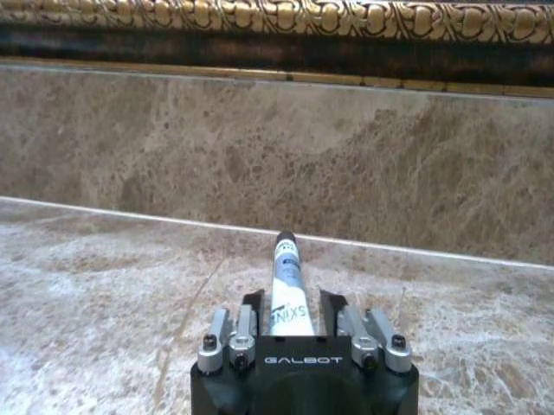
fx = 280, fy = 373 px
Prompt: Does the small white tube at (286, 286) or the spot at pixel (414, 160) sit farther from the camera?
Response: Farther: the spot at pixel (414, 160)

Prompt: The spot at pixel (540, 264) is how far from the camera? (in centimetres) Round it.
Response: Estimated at 28cm.

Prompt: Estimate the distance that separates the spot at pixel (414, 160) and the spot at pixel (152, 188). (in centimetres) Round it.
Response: About 29cm, straight-line.

